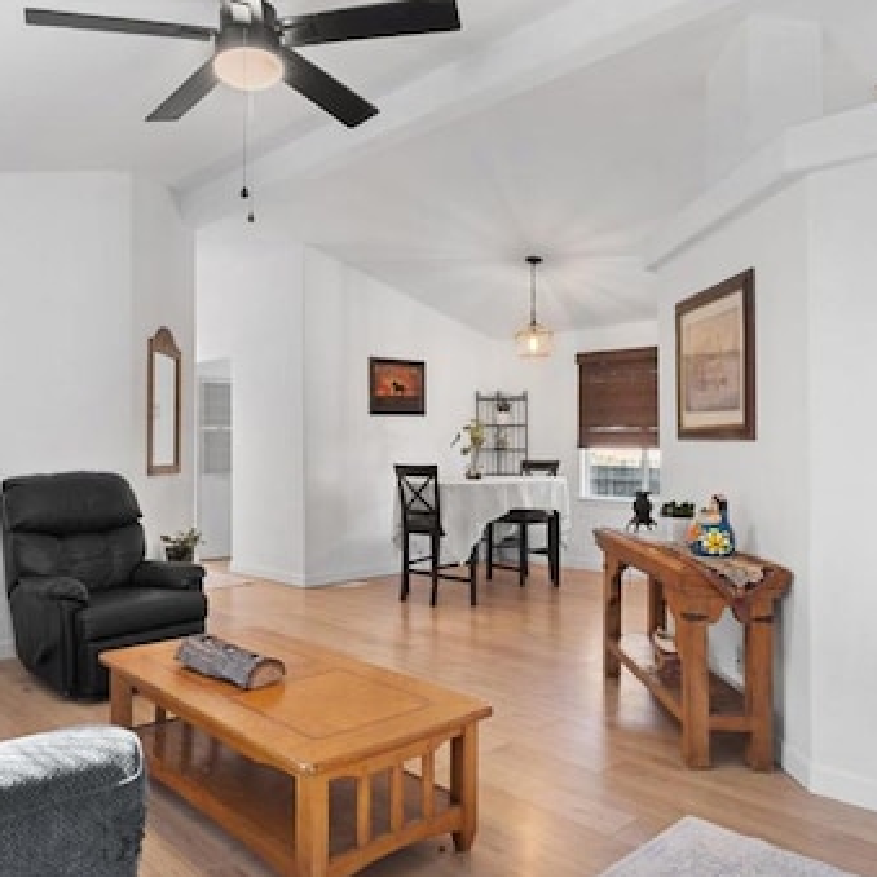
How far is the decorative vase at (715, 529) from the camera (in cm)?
314.0
